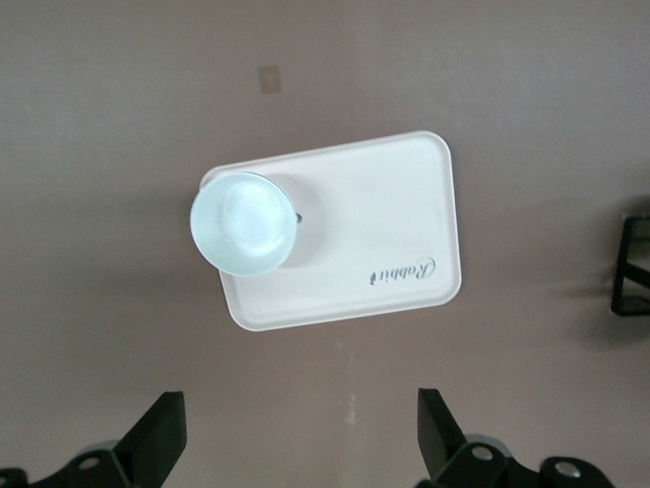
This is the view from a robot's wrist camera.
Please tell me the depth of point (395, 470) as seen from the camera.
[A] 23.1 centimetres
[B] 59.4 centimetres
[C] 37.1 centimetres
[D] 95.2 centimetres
[B]
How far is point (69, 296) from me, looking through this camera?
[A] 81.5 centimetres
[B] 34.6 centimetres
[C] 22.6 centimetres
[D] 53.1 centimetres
[D]
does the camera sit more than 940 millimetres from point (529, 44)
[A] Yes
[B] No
[B]
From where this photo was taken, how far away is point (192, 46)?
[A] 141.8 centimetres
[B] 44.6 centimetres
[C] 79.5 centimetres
[B]
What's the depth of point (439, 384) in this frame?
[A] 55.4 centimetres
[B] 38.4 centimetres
[A]
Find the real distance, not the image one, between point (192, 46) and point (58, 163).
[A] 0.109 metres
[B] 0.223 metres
[B]
